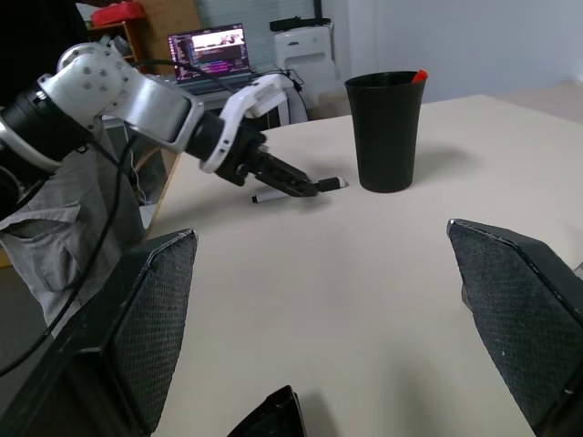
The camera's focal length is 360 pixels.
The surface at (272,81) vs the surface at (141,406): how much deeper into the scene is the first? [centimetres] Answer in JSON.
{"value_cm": 30.1}

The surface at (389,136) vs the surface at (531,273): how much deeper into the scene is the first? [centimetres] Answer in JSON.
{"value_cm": 28.7}

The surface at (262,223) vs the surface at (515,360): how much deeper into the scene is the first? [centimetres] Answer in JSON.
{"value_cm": 29.9}

